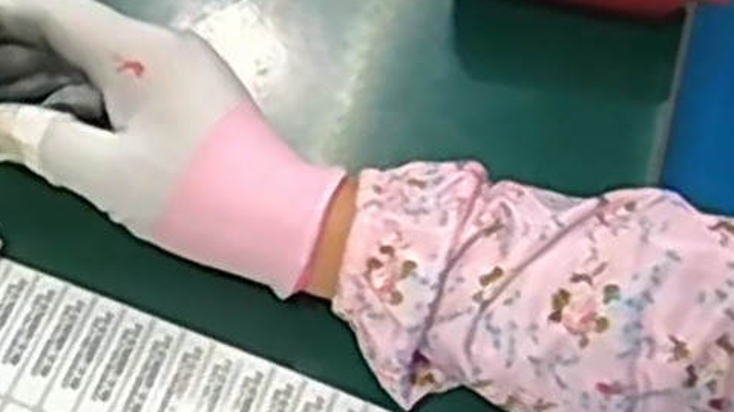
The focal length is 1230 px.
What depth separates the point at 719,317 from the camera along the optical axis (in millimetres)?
410

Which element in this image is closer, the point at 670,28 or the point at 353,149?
the point at 353,149

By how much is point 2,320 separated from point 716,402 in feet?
0.816

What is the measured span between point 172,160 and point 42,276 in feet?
0.249

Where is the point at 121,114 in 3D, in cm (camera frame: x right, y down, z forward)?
(-8.8, -3.3, 43.6)

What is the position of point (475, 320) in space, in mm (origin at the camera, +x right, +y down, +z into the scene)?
(36, 39, 421)

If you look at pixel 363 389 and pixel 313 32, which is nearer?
pixel 363 389

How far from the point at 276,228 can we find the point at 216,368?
0.060 m

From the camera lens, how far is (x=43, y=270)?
0.459 metres

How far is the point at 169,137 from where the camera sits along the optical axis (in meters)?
0.427

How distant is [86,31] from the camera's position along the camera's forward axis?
1.424 ft

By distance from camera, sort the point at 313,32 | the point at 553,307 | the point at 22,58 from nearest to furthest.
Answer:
the point at 553,307 < the point at 22,58 < the point at 313,32

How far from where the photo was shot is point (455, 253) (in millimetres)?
416

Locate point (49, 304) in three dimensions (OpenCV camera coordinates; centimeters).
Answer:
(-11.9, 3.7, 45.1)

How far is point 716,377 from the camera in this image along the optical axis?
0.410 metres

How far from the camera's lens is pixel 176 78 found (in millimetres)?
430

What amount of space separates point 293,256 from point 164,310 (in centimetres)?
6.2

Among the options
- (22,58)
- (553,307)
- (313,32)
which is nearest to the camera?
(553,307)

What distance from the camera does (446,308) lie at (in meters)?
0.422

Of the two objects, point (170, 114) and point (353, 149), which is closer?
point (170, 114)

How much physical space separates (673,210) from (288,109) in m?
0.162

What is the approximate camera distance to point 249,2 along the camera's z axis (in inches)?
21.24
